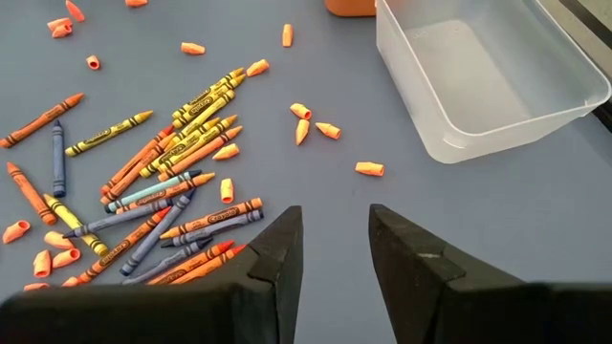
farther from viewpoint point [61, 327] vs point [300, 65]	Point [300, 65].
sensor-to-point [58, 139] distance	31.6 centimeters.
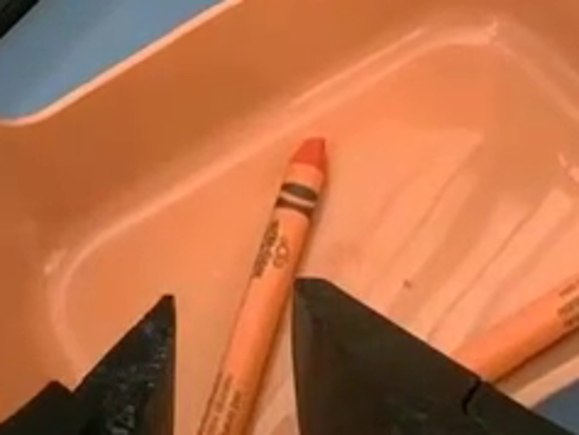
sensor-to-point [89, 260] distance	18.8 centimeters.
